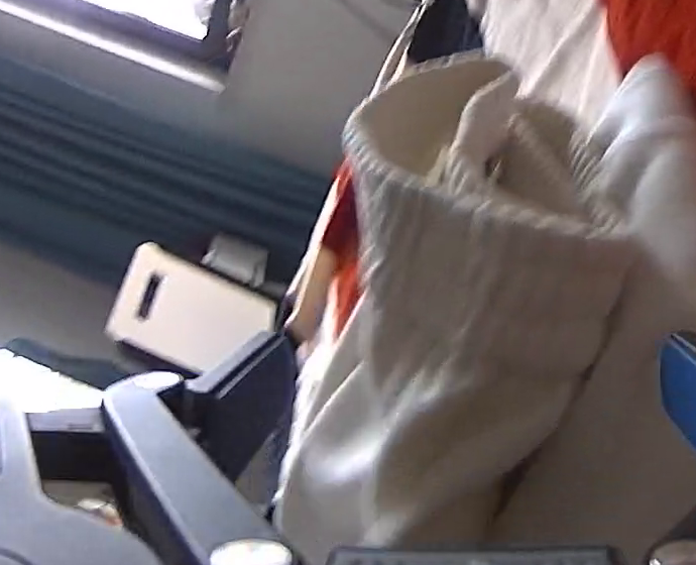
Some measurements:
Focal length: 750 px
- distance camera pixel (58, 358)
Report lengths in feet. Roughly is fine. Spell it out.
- Seven feet
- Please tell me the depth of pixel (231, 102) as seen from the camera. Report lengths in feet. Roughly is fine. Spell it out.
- Seven feet
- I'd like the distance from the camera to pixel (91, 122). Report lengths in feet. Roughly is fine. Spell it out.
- Seven feet
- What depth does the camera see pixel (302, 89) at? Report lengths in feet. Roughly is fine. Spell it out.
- Seven feet
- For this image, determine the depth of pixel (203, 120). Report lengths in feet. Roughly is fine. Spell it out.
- Seven feet
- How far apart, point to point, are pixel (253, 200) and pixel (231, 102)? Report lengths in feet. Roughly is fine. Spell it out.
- One foot
